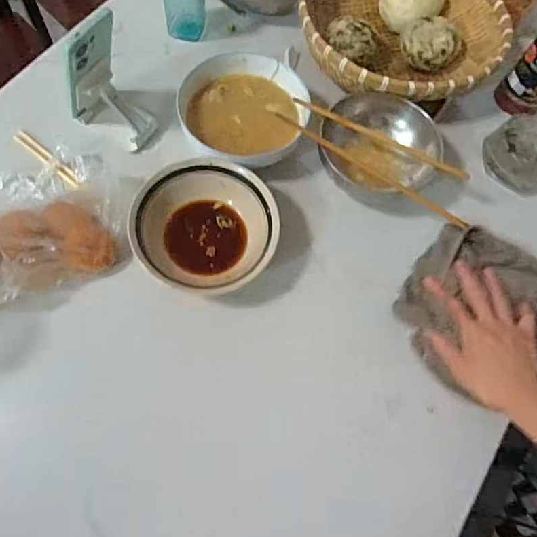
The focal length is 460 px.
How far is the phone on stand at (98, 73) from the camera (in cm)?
57.7
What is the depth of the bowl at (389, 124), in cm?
59.9
